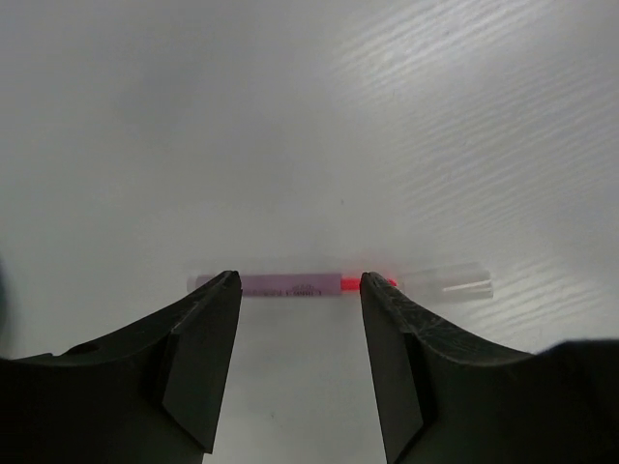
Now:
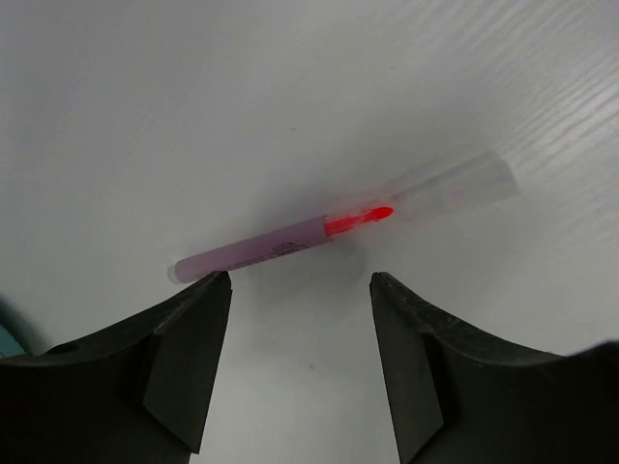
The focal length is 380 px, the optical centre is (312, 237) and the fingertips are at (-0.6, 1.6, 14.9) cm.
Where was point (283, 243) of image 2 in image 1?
[303, 284]
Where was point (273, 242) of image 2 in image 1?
[293, 281]
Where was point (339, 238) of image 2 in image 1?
[348, 296]
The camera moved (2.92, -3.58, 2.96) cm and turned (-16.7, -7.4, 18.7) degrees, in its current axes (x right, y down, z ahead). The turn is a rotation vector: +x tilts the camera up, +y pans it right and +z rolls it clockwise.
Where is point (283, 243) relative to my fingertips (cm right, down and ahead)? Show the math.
Match in image 1: (303, 284)
Lens distortion: small
With the camera's turn undone = (303, 284) rotated by (16.7, 7.4, -18.7) degrees = (349, 166)
Parallax in y = 166 - 243 = -77 px
Pixels from centre = 166 - 237 = -71 px
Depth = (focal length · move down - pixels from centre · move ahead) / parallax = (380 · (-3.58) - (-71) · 2.96) / (-77) = (-1360.4 - (-210.16)) / (-77) = -1150.24 / (-77) = 14.9 cm
Right of the camera = (x - centre x) · depth / focal length = (283 - 312) · 14.9 / 380 = -1.1 cm
Down from the camera = (y - centre y) · depth / focal length = (243 - 237) · 14.9 / 380 = 0.2 cm
Offset = (right, down, depth) - fingertips = (-1.1, 0.2, 14.9) - (-0.6, 1.6, 14.9) = (-0.5, -1.4, 0.0) cm
Between the fingers? maybe
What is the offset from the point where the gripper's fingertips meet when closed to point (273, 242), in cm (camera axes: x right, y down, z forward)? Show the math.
Match in image 1: (293, 281)
Lens distortion: small
With the camera's turn undone = (293, 281) rotated by (16.7, 7.4, -18.7) degrees = (339, 167)
Parallax in y = 167 - 242 = -75 px
Pixels from centre = 167 - 237 = -70 px
Depth = (focal length · move down - pixels from centre · move ahead) / parallax = (380 · (-3.58) - (-70) · 2.96) / (-75) = (-1360.4 - (-207.2)) / (-75) = -1153.2 / (-75) = 15.4 cm
Right of the camera = (x - centre x) · depth / focal length = (273 - 312) · 15.4 / 380 = -1.6 cm
Down from the camera = (y - centre y) · depth / focal length = (242 - 237) · 15.4 / 380 = 0.2 cm
Offset = (right, down, depth) - fingertips = (-1.6, 0.2, 15.4) - (-0.6, 1.6, 14.9) = (-1.0, -1.4, 0.5) cm
Between the fingers? maybe
